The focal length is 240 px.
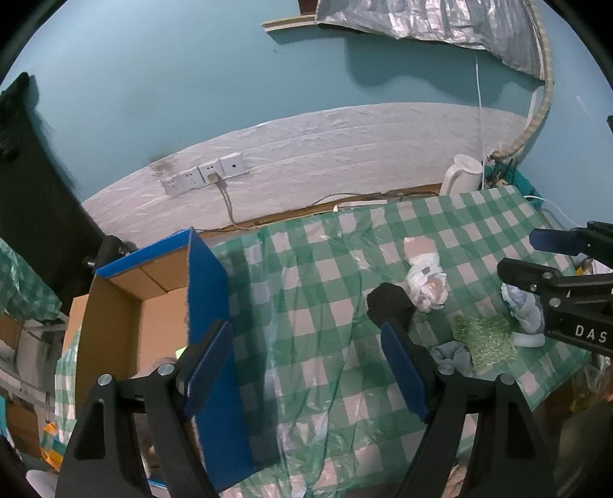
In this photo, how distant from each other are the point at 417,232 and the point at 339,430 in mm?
315

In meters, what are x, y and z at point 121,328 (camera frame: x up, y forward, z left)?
(-0.123, 0.308, 0.322)

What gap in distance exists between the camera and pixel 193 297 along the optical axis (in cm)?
22.4

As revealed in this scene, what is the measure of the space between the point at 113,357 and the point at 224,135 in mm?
680

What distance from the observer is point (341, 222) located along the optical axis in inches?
14.80

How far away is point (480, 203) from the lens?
36.2cm

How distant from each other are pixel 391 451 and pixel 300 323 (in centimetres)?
19.5

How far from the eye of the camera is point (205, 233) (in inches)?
37.95

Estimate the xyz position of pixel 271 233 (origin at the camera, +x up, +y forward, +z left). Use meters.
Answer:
(0.040, 0.378, 0.054)

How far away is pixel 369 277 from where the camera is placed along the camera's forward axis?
329 millimetres

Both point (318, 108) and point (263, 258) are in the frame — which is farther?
point (318, 108)

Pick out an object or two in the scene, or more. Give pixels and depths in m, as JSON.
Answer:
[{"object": "blue-sided cardboard box", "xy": [207, 307], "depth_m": 0.252}]

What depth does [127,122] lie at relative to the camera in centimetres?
51.1

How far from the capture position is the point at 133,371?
0.28m

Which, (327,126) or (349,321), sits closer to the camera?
(349,321)

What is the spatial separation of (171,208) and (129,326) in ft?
2.11

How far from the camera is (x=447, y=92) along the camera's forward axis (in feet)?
1.81

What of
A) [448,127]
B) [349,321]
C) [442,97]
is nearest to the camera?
[349,321]
